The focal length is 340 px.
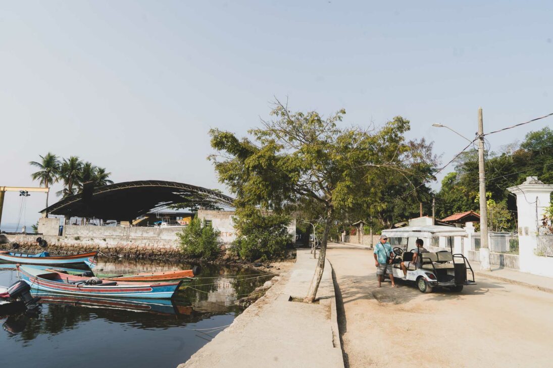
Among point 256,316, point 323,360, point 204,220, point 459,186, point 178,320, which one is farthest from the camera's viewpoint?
point 459,186

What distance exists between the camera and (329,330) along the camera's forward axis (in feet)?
23.1

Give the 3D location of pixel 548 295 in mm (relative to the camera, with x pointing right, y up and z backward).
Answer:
(9171, -3759, -11586)

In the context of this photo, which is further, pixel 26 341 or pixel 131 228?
pixel 131 228

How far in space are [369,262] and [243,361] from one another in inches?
776

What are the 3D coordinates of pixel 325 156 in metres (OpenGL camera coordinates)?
(1.32, 0.74, -9.26)

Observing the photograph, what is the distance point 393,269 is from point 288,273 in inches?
232

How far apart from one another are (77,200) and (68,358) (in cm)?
3656

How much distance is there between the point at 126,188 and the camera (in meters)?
40.1

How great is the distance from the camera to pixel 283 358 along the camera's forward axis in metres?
5.41

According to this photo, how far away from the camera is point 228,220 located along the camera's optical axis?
34.6m

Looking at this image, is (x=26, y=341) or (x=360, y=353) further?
(x=26, y=341)

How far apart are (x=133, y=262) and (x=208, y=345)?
94.5 feet

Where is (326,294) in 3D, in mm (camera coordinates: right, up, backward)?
(1650, -3642, -11328)

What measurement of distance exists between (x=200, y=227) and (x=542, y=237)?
26.5 meters

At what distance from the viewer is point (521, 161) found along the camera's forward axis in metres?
48.8

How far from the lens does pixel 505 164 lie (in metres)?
43.4

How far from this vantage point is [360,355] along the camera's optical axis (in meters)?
6.00

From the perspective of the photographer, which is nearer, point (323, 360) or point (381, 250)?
point (323, 360)

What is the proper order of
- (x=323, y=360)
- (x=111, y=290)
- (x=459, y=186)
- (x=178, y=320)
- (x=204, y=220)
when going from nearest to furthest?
(x=323, y=360), (x=178, y=320), (x=111, y=290), (x=204, y=220), (x=459, y=186)

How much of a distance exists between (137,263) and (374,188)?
27365 millimetres

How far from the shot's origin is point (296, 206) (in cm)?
1084

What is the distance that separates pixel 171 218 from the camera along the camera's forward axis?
2761 inches
